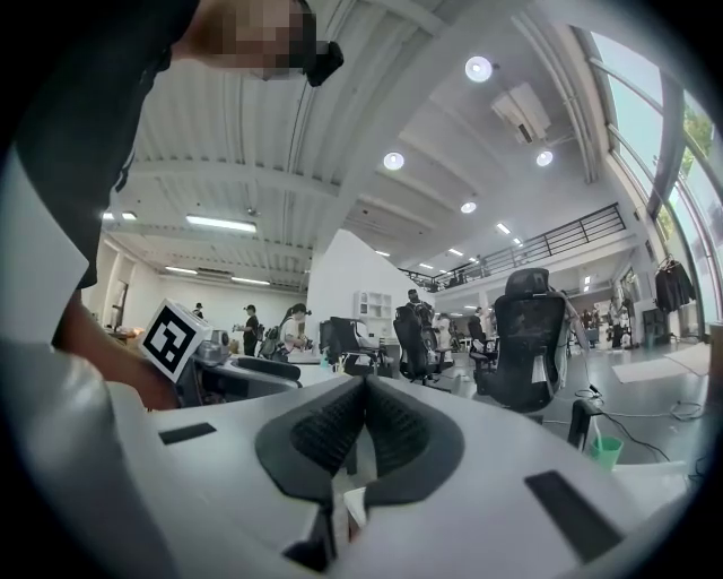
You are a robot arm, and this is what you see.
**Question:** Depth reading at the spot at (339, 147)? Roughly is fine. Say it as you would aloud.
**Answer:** One hundred fifty centimetres

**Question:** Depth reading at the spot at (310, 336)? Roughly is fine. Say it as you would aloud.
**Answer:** Three hundred four centimetres

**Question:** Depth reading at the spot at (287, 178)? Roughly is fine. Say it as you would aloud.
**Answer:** One hundred seventy-six centimetres

